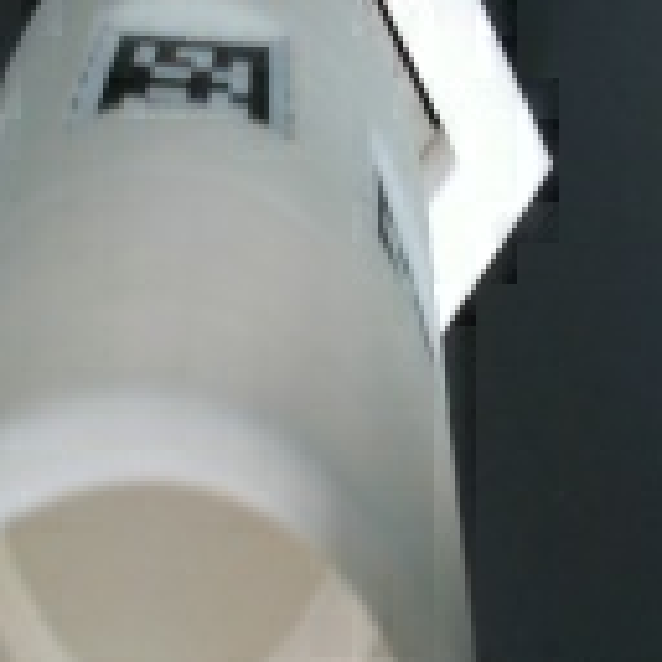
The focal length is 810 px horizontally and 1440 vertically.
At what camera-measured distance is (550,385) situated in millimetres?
275

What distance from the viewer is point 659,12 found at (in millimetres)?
252

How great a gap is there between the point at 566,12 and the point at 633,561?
11.7 centimetres

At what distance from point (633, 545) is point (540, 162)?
0.342 feet

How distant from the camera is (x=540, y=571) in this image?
11.39 inches

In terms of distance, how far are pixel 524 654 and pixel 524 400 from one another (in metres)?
0.057

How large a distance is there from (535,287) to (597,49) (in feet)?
0.156

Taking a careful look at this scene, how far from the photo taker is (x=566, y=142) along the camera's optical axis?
0.849ft

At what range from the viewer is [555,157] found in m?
0.260

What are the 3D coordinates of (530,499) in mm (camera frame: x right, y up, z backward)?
(70, -33, -283)

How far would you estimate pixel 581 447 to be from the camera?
280 mm

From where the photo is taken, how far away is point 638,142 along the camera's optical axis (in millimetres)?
260

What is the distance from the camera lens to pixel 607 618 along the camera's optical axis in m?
0.295

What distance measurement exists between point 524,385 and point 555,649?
0.202ft

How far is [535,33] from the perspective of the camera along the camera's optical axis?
0.252 meters

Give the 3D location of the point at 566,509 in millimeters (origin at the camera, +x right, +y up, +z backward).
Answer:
(84, -36, -285)

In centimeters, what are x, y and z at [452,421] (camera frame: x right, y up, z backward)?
(4.2, -1.7, -27.7)
